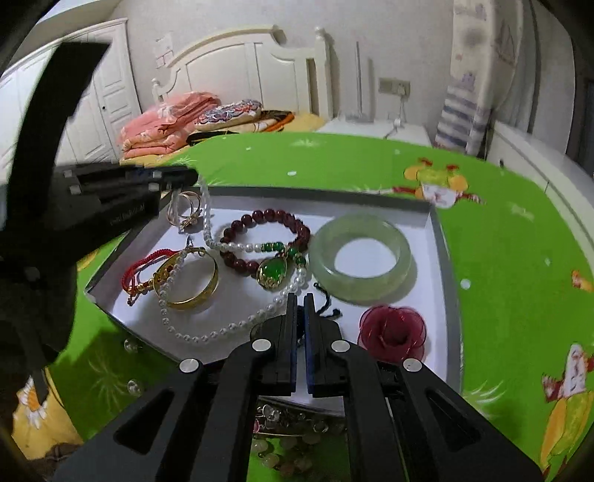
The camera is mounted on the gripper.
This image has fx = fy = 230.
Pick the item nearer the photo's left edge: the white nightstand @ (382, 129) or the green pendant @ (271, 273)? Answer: The green pendant
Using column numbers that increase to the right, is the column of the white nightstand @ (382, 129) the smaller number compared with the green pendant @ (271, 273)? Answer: No
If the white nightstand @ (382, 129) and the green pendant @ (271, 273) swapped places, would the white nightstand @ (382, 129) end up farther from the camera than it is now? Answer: No
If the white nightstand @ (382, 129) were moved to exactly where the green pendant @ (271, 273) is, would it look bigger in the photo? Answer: Yes
